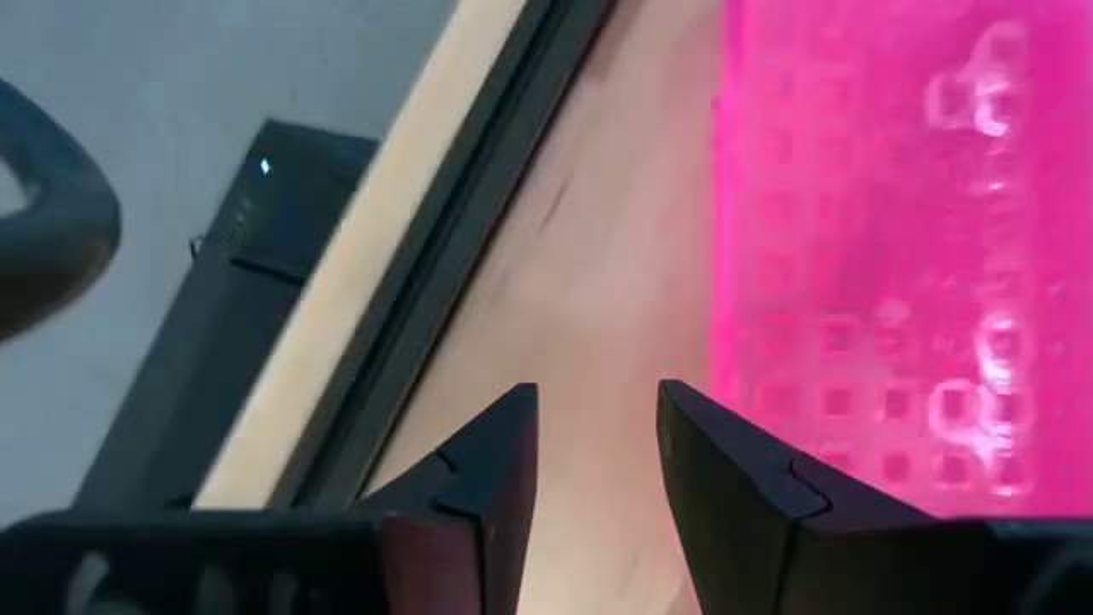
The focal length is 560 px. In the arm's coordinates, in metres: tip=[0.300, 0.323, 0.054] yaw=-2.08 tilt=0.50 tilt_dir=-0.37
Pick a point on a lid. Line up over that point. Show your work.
Lid: at (888, 257)
Where the gripper would land: (599, 403)
Gap right in the picture ≈ 0.084 m
Gap up in the picture ≈ 0.041 m
Picture right, in the arm's axes = (cos(yaw), sin(yaw)) = (cos(-2.08), sin(-2.08)) = (-0.487, -0.873)
Picture up, in the arm's axes = (-sin(yaw), cos(yaw)) = (0.873, -0.487)
Move = gap right × picture right + gap up × picture up = 0.084 × (-0.487, -0.873) + 0.041 × (0.873, -0.487) = (-0.005, -0.093) m
New position = tip + move = (0.300, 0.323) + (-0.005, -0.093) = (0.295, 0.230) m
Distance to move = √((-0.005)² + (-0.093)²) = 0.093 m
Lined up to begin with (within 0.02 m)? 0.093 ≥ 0.02, so no
